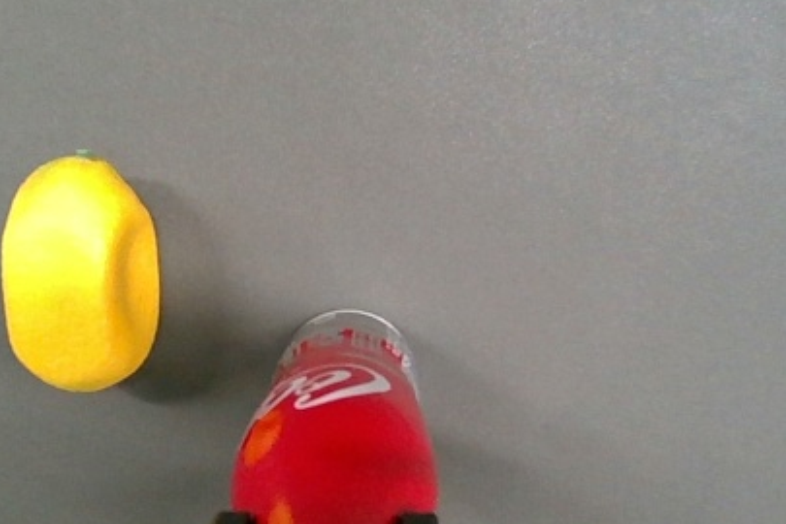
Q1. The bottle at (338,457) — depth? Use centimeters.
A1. 14.6

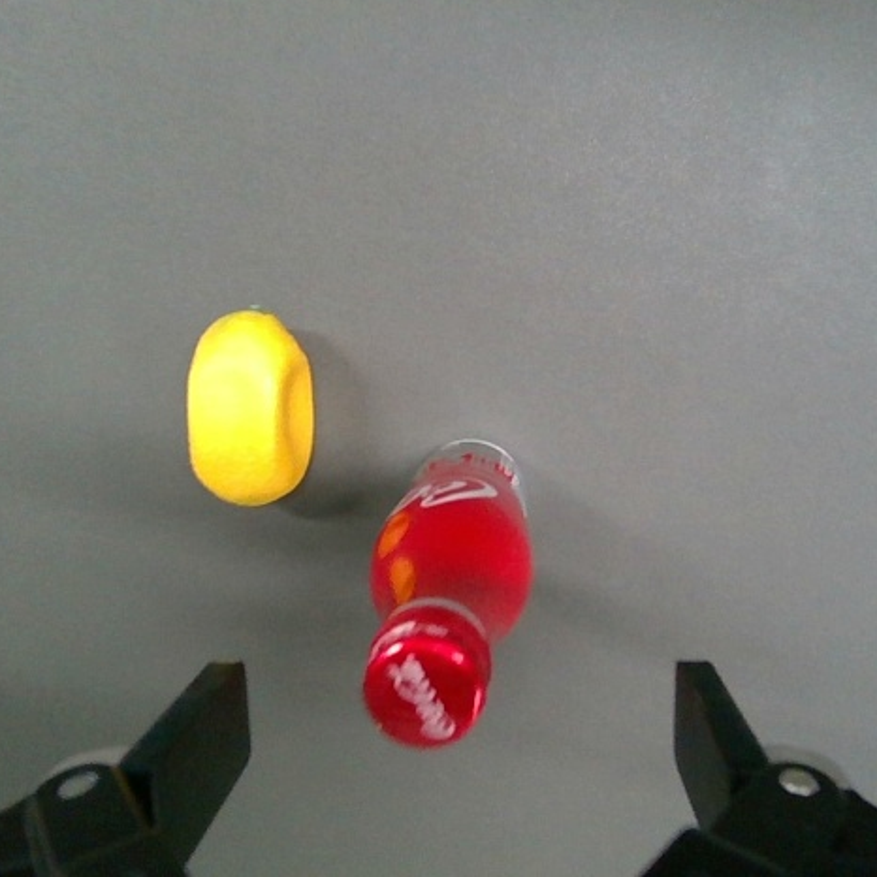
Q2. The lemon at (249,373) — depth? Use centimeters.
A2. 26.8

